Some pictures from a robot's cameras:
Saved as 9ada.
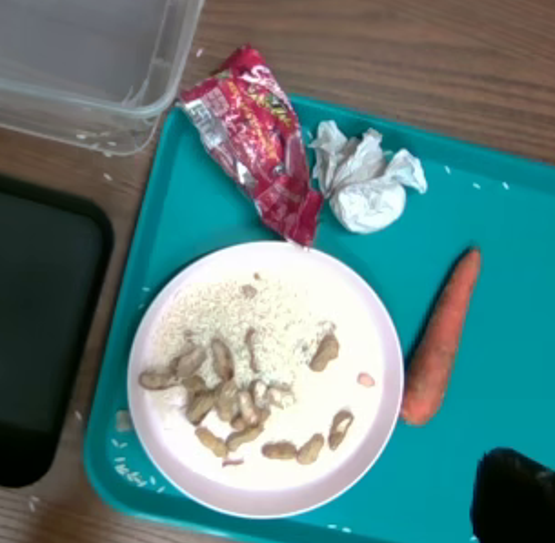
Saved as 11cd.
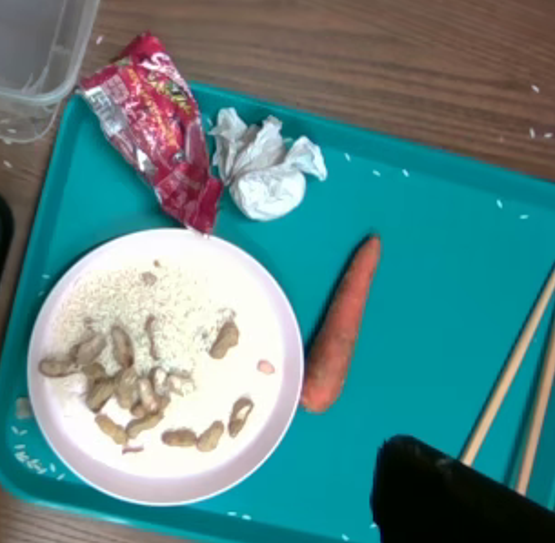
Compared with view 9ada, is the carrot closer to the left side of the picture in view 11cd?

Yes.

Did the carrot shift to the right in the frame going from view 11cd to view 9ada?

Yes.

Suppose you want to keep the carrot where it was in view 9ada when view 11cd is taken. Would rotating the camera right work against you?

Yes.

